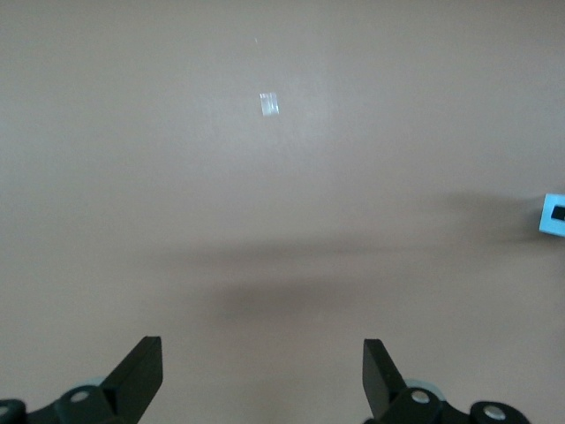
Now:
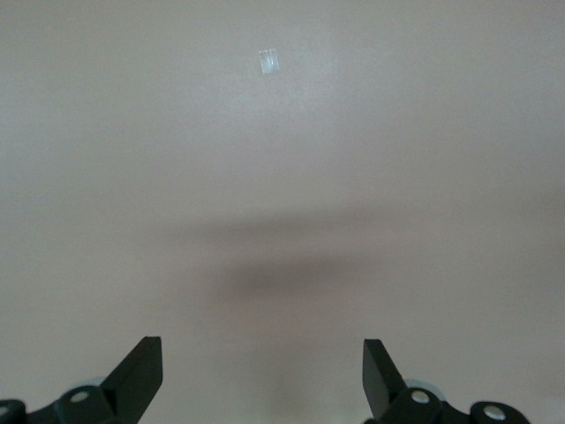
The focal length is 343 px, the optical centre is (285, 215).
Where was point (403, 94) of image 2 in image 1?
[393, 139]
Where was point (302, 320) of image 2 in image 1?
[292, 352]
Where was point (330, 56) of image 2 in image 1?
[326, 102]
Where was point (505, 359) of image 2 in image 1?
[488, 394]
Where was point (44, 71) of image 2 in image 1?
[54, 104]
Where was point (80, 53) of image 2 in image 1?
[90, 89]
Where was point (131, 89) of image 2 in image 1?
[136, 124]
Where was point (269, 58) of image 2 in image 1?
[270, 102]
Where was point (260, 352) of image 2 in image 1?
[250, 384]
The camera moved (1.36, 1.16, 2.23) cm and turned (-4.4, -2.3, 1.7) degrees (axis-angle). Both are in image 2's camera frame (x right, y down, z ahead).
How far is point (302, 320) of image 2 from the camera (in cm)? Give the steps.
Same point in image 1: (292, 352)
Lens distortion: small
Corrected for the turn = (292, 352) rotated by (4.4, 2.3, -1.7) degrees = (309, 322)
Shift in x = 309 - 302 = 7 px, too small to triangulate
Depth ≈ 56.7 cm
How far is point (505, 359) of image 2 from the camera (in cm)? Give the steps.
Same point in image 1: (488, 394)
Lens distortion: small
Corrected for the turn = (488, 394) rotated by (4.4, 2.3, -1.7) degrees = (504, 360)
Shift in x = 504 - 505 = -1 px, too small to triangulate
Depth ≈ 57.7 cm
